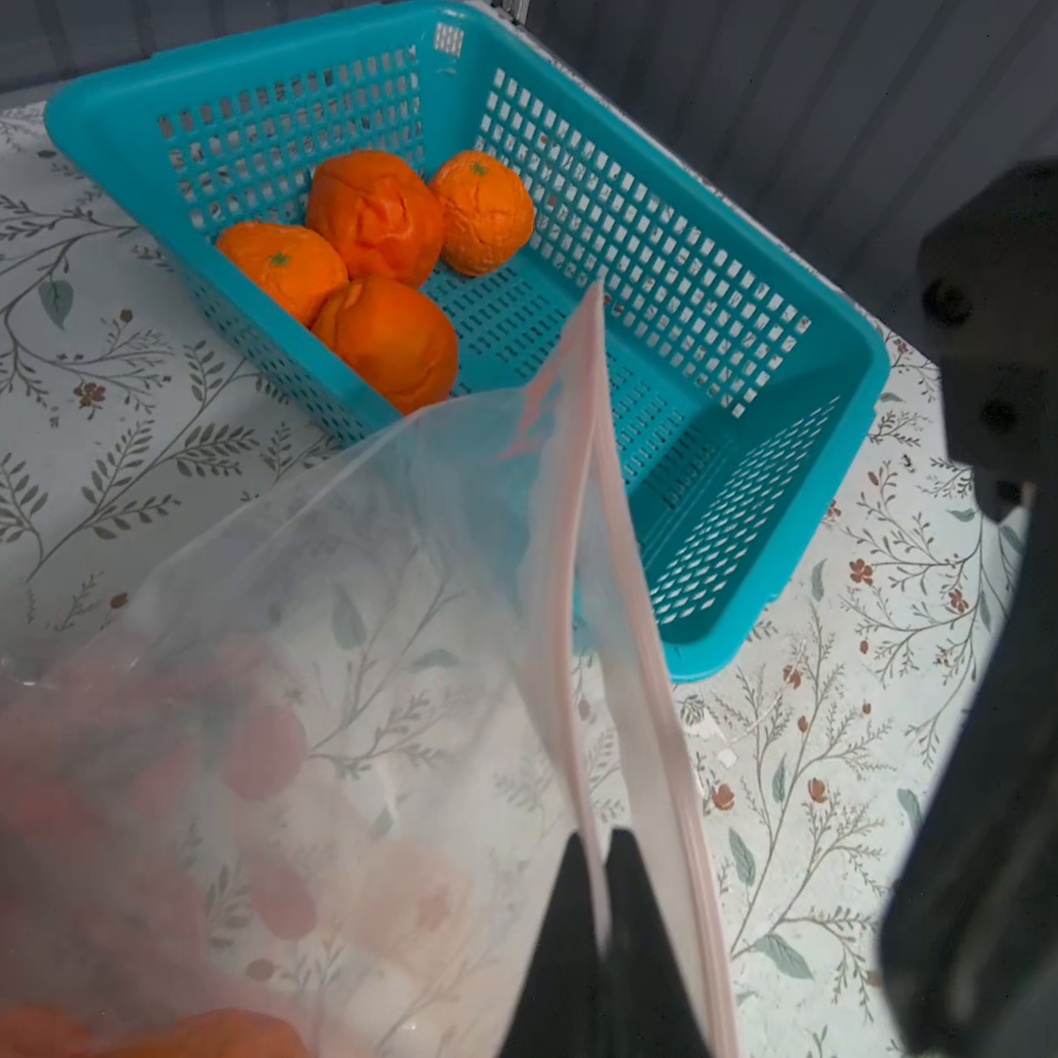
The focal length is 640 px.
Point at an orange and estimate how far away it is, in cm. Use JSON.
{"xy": [374, 210], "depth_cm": 34.5}
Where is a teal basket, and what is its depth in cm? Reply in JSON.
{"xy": [744, 351], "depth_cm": 40.9}
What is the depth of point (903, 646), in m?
0.40
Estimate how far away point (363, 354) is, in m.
0.29
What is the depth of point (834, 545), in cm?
42.5
